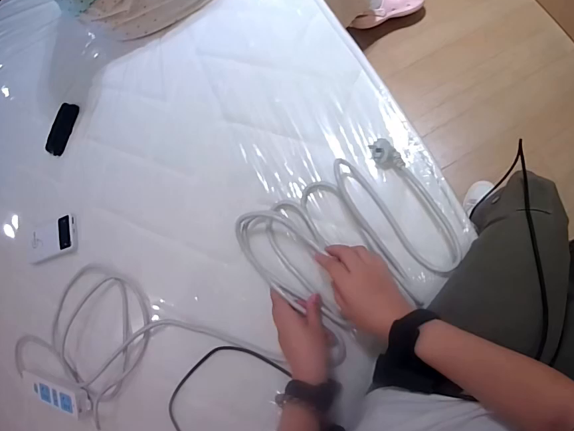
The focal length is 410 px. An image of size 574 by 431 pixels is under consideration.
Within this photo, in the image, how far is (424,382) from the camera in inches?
15.53

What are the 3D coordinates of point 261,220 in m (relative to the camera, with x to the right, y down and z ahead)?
(-0.036, 0.008, 0.578)

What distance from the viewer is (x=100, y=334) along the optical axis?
0.63 metres

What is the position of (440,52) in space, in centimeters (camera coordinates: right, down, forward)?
(43.5, -46.2, 104.1)

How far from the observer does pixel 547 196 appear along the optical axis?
17.58 inches

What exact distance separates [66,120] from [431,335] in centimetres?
76.4

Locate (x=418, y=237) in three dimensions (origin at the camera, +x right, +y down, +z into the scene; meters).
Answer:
(0.171, 0.030, 0.514)

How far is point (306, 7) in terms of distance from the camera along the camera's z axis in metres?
0.65

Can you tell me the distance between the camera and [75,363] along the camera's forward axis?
25.29 inches

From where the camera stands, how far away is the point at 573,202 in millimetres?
813

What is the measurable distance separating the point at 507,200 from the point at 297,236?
0.934 ft

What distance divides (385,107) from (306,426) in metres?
0.44

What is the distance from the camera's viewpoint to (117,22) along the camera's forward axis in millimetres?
689

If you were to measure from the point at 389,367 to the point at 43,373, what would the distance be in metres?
0.64

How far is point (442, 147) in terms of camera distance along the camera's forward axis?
979mm

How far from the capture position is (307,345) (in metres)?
0.47
